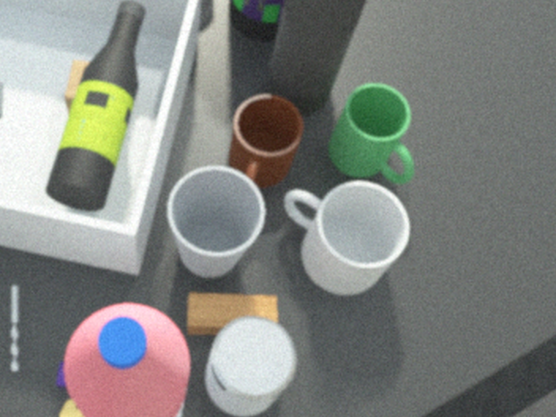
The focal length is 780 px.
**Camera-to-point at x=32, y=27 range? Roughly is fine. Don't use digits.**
Thirty-six inches

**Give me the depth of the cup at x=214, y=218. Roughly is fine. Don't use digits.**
Thirty-three inches

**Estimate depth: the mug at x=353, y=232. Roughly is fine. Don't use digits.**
Thirty-four inches

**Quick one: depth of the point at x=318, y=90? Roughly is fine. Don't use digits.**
Thirty-four inches

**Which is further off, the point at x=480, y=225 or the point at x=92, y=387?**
The point at x=480, y=225

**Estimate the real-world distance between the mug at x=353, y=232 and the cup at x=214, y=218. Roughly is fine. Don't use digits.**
Six inches

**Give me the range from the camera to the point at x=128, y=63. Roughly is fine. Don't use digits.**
Thirty-one inches

